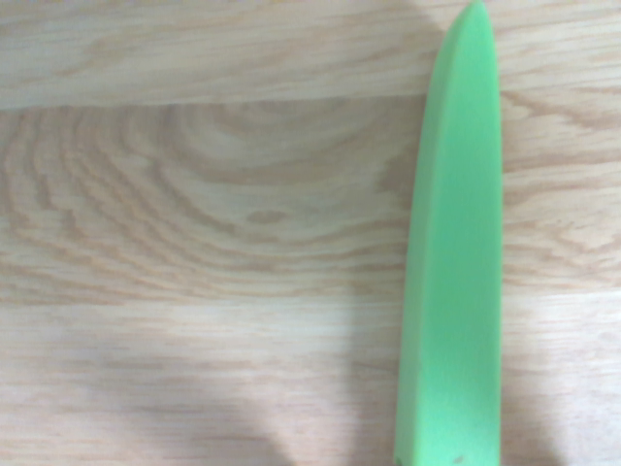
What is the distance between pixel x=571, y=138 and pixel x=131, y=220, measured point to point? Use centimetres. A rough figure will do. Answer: 12 cm
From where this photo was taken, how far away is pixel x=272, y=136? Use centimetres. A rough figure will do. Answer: 16 cm
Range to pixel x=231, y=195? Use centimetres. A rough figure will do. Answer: 16 cm
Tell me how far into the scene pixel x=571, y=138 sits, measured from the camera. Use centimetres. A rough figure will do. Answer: 16 cm
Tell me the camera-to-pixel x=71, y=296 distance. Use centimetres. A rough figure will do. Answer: 16 cm
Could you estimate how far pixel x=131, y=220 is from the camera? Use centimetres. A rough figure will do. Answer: 16 cm
